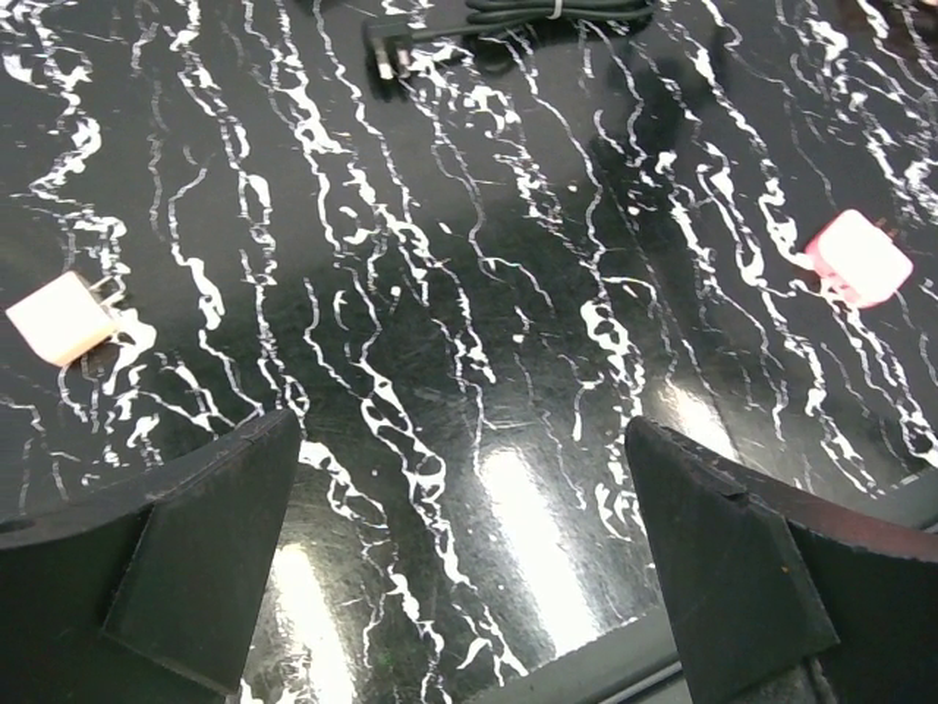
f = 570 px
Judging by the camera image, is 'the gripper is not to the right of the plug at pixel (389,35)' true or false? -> false
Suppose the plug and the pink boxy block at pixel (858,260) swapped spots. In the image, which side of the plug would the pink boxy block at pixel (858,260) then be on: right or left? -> left
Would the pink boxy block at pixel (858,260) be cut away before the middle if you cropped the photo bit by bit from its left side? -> no
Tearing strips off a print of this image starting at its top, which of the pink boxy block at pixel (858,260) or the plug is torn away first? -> the plug
